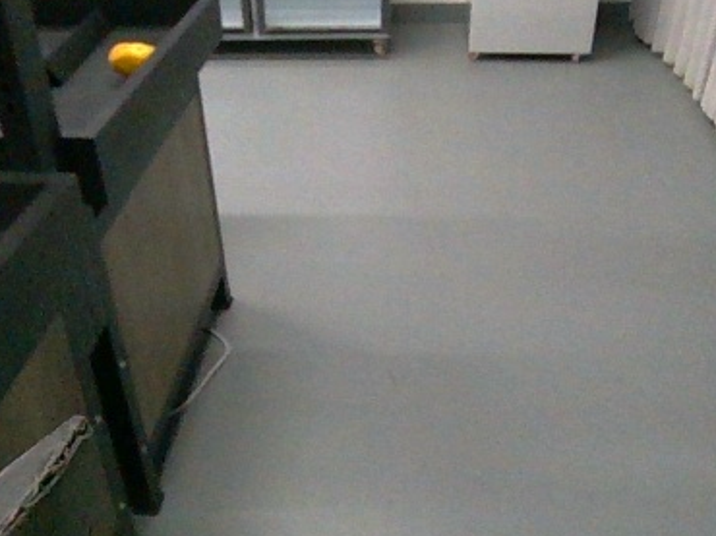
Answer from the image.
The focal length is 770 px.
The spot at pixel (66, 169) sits 96.1 cm from the camera.
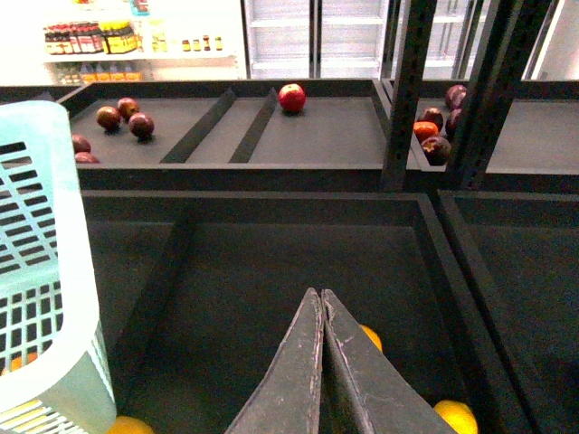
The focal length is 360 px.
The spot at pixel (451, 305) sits 57.1 cm from the camera.
